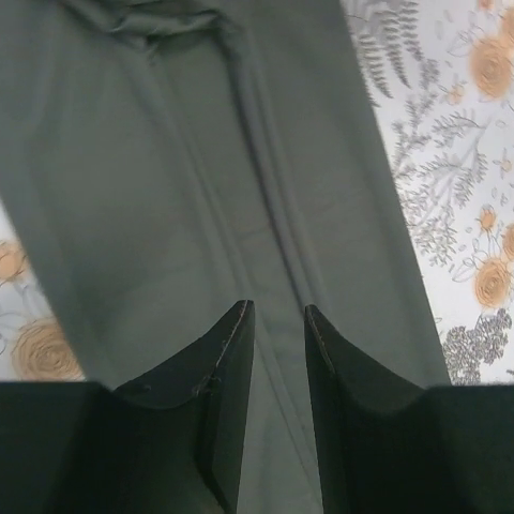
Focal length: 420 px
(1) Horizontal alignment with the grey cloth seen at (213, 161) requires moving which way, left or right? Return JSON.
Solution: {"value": "left"}
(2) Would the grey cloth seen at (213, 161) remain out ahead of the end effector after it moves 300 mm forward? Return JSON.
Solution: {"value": false}
